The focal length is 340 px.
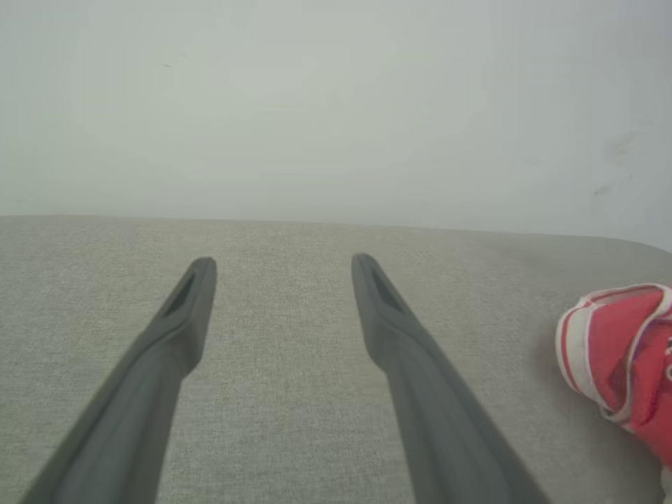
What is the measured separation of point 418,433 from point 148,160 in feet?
1.97

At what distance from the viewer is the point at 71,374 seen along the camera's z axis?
20.3cm

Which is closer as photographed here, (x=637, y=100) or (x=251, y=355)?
(x=251, y=355)

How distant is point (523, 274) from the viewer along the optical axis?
1.335 ft

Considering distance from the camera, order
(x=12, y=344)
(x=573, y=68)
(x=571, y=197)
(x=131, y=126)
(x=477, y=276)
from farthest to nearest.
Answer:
1. (x=571, y=197)
2. (x=573, y=68)
3. (x=131, y=126)
4. (x=477, y=276)
5. (x=12, y=344)

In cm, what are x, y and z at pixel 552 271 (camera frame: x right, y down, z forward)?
(25.4, 2.3, 42.7)

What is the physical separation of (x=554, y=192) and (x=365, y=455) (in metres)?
0.73

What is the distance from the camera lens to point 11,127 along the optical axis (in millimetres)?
459

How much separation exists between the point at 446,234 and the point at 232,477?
1.292ft

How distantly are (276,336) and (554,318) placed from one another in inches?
10.36

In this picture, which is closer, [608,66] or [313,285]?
[313,285]

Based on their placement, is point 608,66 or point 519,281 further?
point 608,66

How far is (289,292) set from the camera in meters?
0.31

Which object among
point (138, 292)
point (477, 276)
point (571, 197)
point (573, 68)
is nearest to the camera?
point (138, 292)

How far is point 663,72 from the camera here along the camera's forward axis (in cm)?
64.2

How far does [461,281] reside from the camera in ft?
1.22

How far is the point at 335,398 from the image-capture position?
226 millimetres

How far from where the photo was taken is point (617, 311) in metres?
0.23

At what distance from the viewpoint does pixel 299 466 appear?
188 mm

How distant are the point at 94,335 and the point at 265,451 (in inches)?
5.93

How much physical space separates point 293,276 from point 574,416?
23.8cm

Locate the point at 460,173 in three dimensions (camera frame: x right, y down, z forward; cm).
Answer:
(23.4, -14.8, 66.8)

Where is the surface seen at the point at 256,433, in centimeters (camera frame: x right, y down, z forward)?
(-4.6, 10.6, 19.7)
